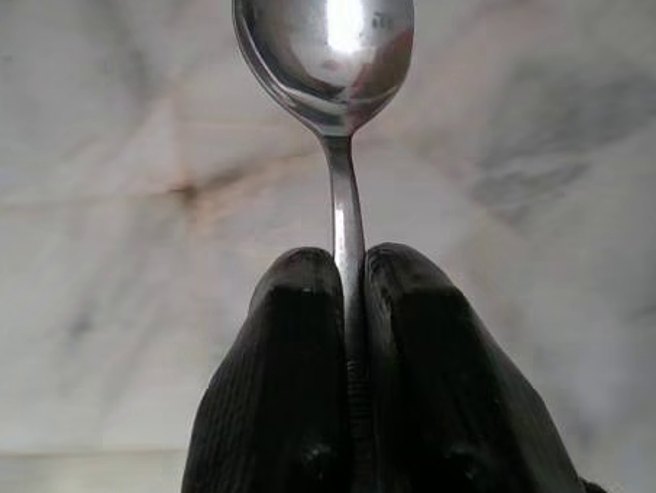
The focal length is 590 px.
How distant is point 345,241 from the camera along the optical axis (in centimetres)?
10.0

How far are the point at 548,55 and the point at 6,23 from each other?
0.81 meters

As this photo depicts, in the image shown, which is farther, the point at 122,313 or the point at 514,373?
the point at 122,313

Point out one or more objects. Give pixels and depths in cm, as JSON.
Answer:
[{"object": "steel spoon", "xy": [326, 10], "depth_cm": 11.7}]

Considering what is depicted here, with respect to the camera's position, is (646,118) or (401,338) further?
(646,118)

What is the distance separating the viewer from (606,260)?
810 millimetres

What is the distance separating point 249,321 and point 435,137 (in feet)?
2.46

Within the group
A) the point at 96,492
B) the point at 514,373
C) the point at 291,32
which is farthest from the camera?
the point at 96,492

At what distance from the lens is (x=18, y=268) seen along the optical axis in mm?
811

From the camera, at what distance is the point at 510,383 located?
0.06 meters

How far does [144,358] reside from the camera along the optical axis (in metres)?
0.77

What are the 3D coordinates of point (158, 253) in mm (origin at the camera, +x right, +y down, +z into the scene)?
(-229, 8, 784)

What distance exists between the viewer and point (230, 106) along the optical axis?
2.636ft

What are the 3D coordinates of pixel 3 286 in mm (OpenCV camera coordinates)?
(-457, 56, 811)

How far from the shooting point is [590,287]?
0.81 m

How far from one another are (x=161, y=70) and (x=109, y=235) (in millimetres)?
248

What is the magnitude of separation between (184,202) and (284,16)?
2.291ft

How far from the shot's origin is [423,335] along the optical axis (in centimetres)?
6.7
